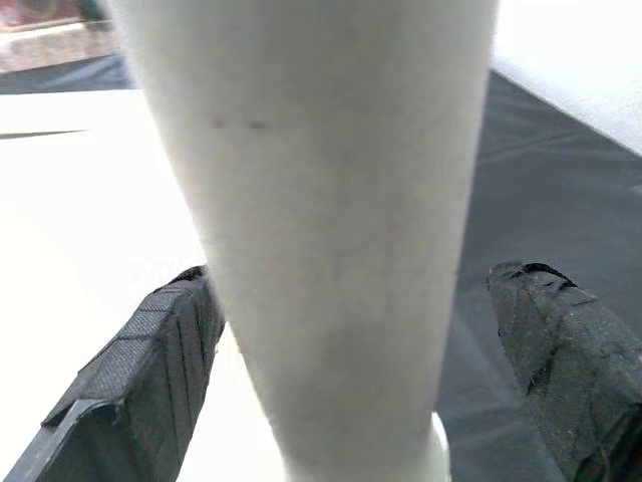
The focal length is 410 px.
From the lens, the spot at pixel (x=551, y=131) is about 338 mm away.
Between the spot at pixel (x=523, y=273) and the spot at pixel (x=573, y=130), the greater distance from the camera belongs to the spot at pixel (x=573, y=130).
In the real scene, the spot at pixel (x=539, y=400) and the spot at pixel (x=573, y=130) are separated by 334 mm, point to point.
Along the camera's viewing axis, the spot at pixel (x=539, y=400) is 77 mm out.
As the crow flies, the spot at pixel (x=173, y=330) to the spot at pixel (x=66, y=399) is 18 mm.
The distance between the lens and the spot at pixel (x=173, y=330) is 71 mm.
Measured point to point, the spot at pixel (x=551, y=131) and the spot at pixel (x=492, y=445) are 283 mm apart.
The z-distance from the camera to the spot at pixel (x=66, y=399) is 59 mm.
